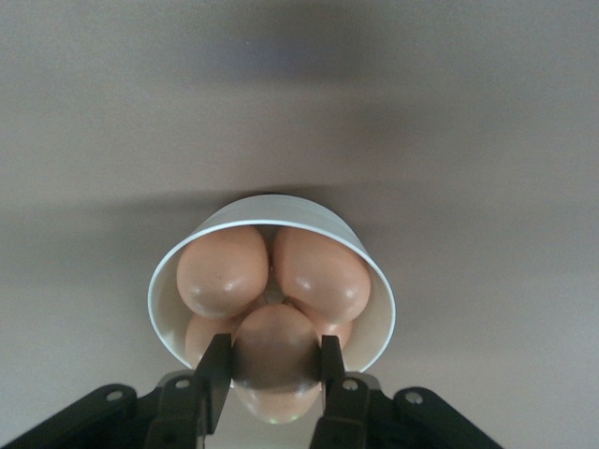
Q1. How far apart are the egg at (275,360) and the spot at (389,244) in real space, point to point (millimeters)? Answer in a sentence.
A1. The direct distance between the egg at (275,360) and the spot at (389,244) works out to 98 mm.

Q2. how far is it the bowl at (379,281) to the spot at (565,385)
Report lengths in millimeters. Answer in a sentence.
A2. Measured in 3D, the distance from the bowl at (379,281) to the spot at (565,385) is 215 mm.

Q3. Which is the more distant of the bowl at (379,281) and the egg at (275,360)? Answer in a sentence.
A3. Of the pair the bowl at (379,281) and the egg at (275,360), the one farther out is the bowl.

